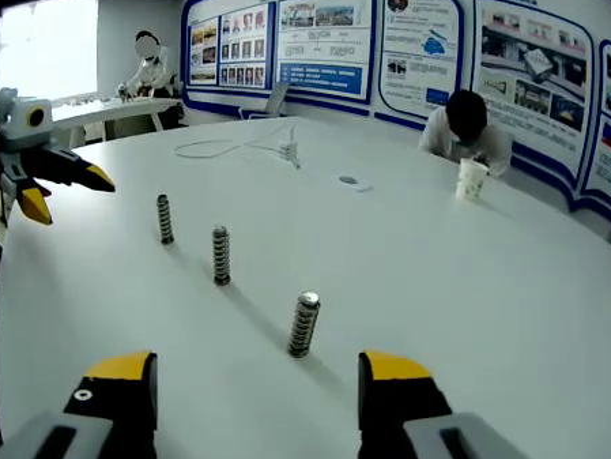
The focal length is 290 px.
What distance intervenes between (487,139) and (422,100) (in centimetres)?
100.8

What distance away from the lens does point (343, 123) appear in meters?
2.508

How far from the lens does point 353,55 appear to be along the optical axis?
7.073 feet

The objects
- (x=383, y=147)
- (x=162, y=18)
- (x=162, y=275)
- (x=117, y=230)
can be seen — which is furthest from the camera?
(x=162, y=18)

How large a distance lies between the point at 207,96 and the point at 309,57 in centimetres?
211.0

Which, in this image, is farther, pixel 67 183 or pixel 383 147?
pixel 383 147

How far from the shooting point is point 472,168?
53.8 centimetres

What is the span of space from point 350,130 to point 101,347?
1.140 meters

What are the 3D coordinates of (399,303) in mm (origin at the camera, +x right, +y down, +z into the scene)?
(95, 72, 269)

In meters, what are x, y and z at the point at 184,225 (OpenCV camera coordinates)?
(-0.156, -0.005, 0.347)

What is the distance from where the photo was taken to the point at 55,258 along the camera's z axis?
0.241m

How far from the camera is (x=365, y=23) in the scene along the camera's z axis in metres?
1.948

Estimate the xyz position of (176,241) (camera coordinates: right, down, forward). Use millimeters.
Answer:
(-151, 15, 313)

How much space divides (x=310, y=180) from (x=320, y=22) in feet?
8.242

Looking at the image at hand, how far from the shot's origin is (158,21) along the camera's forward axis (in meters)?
3.432

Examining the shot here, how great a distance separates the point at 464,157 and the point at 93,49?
495.0 cm

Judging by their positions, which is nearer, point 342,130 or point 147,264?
point 147,264

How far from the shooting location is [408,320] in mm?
249

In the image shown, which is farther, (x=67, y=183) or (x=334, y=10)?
(x=334, y=10)

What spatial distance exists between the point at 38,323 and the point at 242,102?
3.677 m

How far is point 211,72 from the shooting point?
11.802 feet

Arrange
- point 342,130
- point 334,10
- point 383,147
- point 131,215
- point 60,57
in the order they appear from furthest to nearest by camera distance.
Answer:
point 60,57, point 334,10, point 342,130, point 383,147, point 131,215

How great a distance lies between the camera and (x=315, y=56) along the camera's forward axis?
7.933 feet
